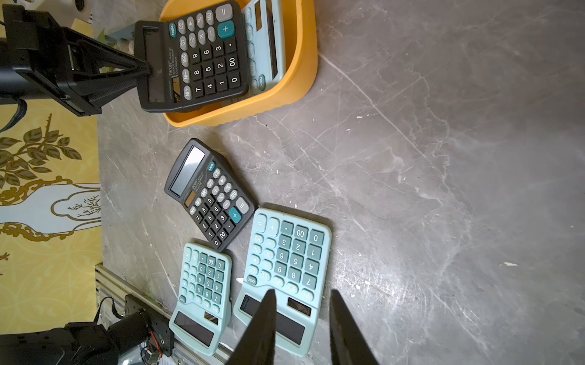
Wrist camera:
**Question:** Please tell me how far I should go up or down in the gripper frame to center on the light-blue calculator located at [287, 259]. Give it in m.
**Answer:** Down: 0.117 m

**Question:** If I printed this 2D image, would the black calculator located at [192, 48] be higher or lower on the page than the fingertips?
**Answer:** Higher

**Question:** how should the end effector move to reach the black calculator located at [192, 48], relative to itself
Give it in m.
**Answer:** Left: 0.147 m, then up: 0.117 m, then forward: 0.262 m

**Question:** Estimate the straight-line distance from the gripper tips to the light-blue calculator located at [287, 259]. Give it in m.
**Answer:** Roughly 0.182 m

